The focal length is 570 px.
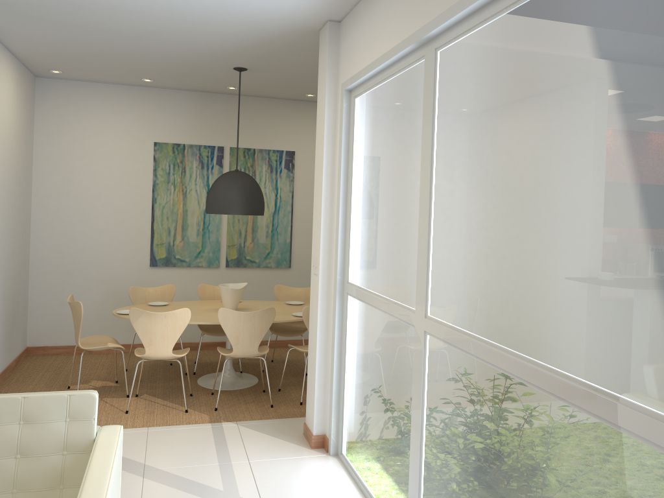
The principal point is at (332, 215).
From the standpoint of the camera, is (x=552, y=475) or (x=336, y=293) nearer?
(x=552, y=475)

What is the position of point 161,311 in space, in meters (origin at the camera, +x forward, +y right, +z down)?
(5.67, -1.69, 0.95)

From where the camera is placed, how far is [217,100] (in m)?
7.12

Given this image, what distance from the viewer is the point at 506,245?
2.20 metres

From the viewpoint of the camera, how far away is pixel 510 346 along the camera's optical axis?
2.15 meters

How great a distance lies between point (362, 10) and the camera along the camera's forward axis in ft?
12.5

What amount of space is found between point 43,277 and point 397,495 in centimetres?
514

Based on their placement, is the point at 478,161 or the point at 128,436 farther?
the point at 128,436

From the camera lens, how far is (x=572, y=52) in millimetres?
1876

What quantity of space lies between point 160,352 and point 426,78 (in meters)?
3.37

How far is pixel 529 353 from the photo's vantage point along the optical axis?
2.04m

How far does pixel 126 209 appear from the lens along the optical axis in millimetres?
6848

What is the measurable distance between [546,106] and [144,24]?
357 cm

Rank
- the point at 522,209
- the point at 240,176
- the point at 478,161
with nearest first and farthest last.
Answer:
1. the point at 522,209
2. the point at 478,161
3. the point at 240,176

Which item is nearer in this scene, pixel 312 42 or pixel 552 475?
pixel 552 475

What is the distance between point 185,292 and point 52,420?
4.60 m

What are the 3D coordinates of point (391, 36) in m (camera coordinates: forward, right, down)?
(3.27, 0.34, -1.02)

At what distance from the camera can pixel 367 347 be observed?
3.66 metres

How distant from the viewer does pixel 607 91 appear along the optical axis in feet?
5.63

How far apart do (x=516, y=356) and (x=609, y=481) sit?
0.53 metres

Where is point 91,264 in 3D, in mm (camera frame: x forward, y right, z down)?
(6751, -2833, 578)

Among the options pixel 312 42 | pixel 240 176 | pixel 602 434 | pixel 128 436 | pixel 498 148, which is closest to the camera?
pixel 602 434

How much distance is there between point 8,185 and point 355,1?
3.90m
